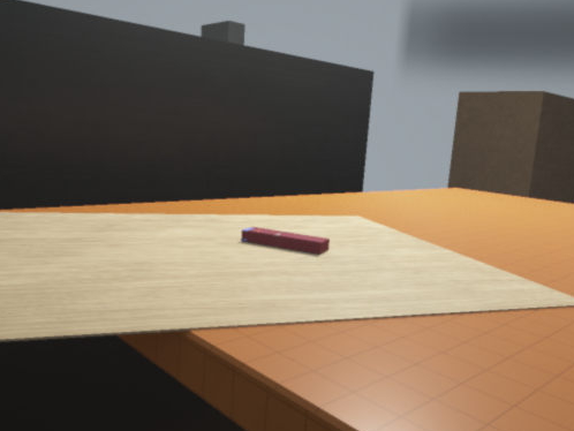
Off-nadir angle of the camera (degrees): 81
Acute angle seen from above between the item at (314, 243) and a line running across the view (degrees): 25
